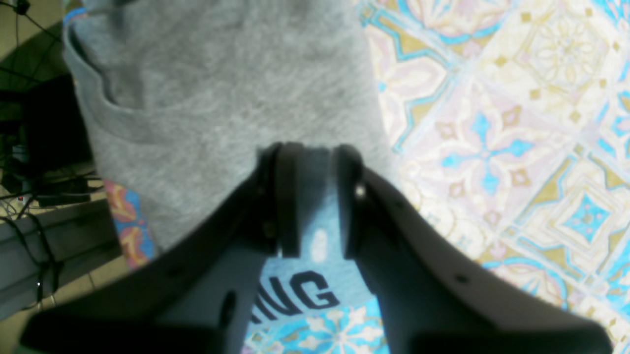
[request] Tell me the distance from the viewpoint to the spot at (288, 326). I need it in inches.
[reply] 8.4 in
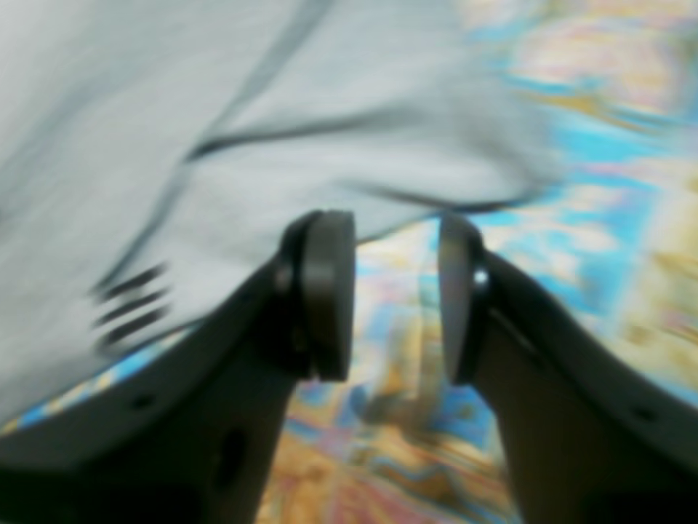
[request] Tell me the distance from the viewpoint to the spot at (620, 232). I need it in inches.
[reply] 6.2 in
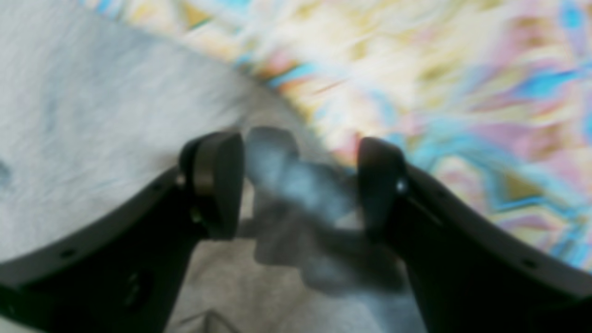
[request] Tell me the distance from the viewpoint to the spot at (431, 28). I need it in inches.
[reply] 4.4 in
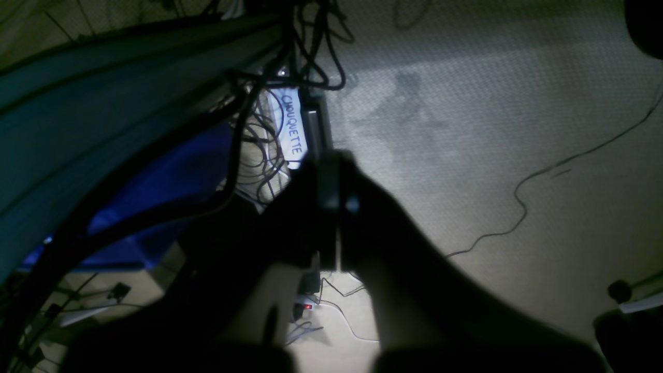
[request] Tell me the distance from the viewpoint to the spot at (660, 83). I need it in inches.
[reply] 16.6 in
